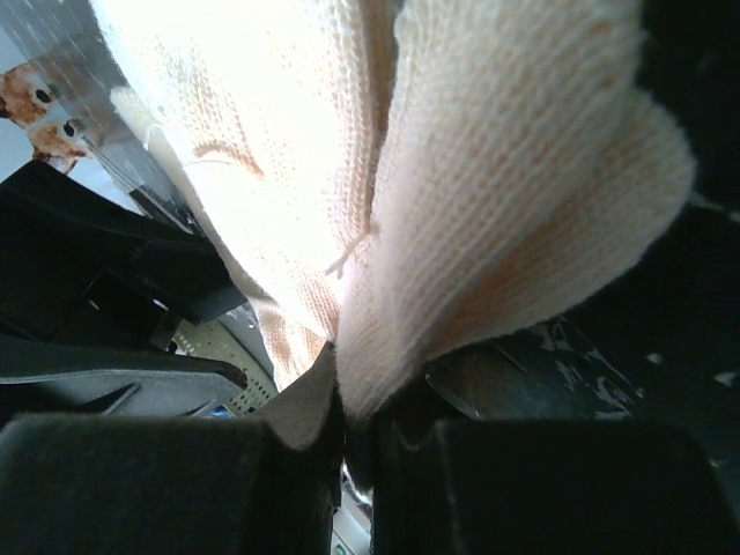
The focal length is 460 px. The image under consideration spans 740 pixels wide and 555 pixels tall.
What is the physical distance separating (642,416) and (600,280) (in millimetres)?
31

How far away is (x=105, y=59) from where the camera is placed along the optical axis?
9.20 inches

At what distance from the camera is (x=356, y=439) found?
0.085 meters

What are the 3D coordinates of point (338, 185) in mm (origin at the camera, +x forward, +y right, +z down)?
(74, -5, -16)

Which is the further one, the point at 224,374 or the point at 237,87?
the point at 224,374

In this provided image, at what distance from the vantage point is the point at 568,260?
0.055m

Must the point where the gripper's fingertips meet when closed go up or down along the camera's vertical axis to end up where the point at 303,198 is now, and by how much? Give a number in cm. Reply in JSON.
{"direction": "up", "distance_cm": 3.6}

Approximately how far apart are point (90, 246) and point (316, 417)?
0.167 metres

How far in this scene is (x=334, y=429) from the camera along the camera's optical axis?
69mm

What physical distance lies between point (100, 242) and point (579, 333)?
19.2cm

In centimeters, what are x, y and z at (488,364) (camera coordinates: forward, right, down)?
(10.3, 2.7, 1.9)

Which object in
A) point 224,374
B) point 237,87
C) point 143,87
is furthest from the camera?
point 224,374

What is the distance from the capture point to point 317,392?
3.54 inches

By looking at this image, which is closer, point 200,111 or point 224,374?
point 200,111

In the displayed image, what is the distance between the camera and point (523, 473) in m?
0.030

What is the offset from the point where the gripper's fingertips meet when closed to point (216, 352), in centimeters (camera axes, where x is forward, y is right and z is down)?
(64.3, -26.7, 10.2)

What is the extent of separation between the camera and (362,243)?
7.8 centimetres

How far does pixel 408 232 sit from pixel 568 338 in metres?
0.033

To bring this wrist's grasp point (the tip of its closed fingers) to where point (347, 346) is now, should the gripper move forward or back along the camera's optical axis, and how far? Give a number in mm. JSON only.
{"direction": "back", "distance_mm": 59}

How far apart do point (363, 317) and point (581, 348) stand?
0.121 feet

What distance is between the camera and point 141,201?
47.2 centimetres

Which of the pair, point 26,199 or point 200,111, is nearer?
point 200,111

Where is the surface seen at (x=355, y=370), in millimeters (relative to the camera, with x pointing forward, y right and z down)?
(88, -3, 17)

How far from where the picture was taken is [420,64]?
5.0cm

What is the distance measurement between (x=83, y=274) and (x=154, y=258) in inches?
1.43

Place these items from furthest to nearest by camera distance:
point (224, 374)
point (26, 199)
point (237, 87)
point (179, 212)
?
point (179, 212)
point (26, 199)
point (224, 374)
point (237, 87)

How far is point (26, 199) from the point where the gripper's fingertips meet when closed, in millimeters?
150
